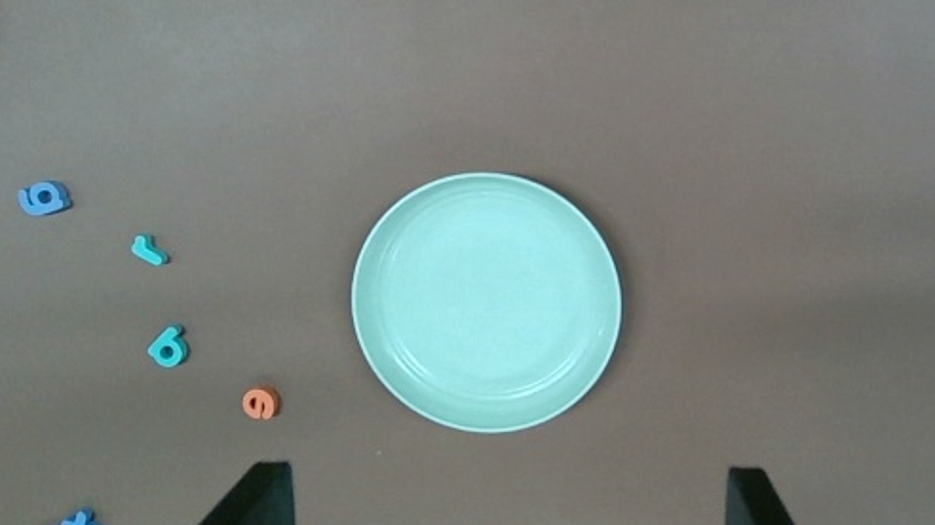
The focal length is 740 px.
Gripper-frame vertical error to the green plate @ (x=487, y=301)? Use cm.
down 5.1
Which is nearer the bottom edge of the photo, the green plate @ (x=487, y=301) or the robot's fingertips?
the robot's fingertips
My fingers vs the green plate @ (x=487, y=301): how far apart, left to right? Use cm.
left 4.5
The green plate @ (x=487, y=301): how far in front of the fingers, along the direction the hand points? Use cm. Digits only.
39.5
